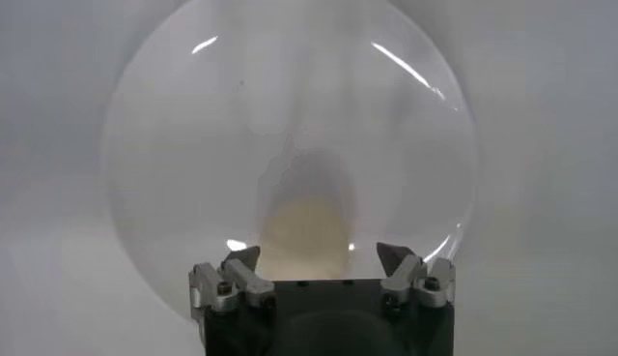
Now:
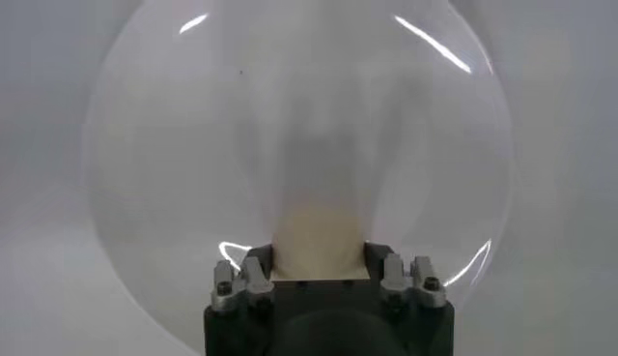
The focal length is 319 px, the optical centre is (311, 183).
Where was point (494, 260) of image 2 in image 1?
[459, 252]
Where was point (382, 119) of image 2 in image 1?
[364, 130]
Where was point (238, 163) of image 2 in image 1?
[238, 165]
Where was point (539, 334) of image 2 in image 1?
[496, 317]
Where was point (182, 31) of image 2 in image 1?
[194, 51]
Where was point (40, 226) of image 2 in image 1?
[61, 218]
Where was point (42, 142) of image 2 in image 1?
[65, 144]
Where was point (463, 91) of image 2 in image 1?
[433, 108]
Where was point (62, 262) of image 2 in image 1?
[80, 250]
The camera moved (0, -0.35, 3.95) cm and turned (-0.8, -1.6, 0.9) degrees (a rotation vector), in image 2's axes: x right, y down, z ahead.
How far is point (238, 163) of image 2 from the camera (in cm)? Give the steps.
Same point in image 1: (238, 165)
Lens distortion: small
Corrected for the turn = (238, 165) rotated by (0.8, 1.6, -0.9) degrees = (247, 162)
Parallax in x = 247 − 238 = 9 px, too small to triangulate
Estimated depth ≈ 25.2 cm
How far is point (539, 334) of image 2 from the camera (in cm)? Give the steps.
Same point in image 1: (496, 317)
Lens distortion: small
Corrected for the turn = (496, 317) rotated by (0.8, 1.6, -0.9) degrees = (509, 311)
Parallax in x = 509 − 539 = -30 px
Pixels from centre = 509 − 311 = 198 px
Depth = (focal length × move right − pixels from centre × move ahead) ÷ parallax = (319 × 0 − 198 × 3.95) ÷ (-30) = (0 − 782.1) ÷ (-30) = -782.1 ÷ (-30) = 26.1 cm
